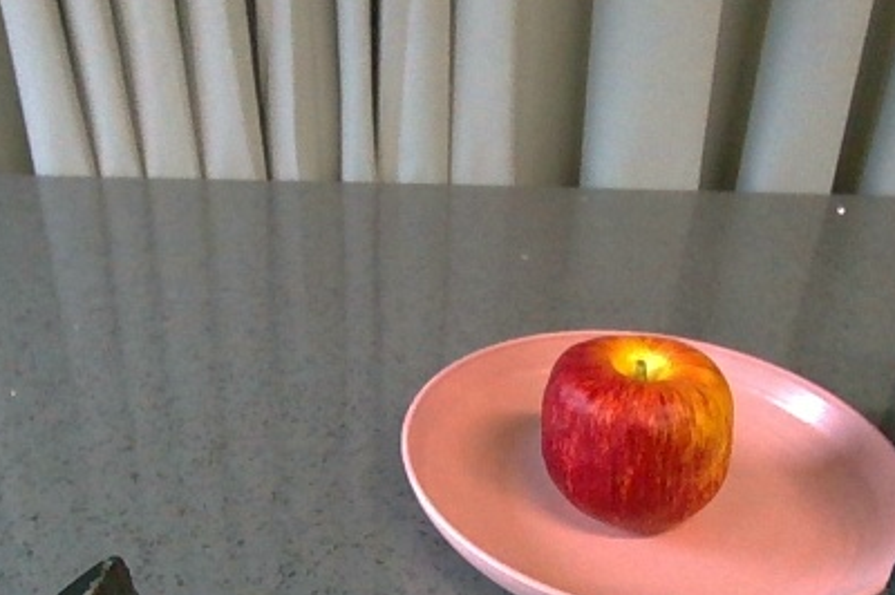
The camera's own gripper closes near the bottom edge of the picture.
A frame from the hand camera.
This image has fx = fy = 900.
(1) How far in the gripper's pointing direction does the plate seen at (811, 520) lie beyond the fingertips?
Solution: Roughly 194 millimetres
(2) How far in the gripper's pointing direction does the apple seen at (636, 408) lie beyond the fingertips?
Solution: Roughly 180 millimetres
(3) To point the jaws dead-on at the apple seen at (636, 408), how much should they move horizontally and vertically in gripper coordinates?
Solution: 66 millimetres right and 89 millimetres down
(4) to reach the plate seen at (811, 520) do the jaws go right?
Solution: Yes
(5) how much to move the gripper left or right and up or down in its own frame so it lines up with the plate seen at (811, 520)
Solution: 144 millimetres right and 149 millimetres down
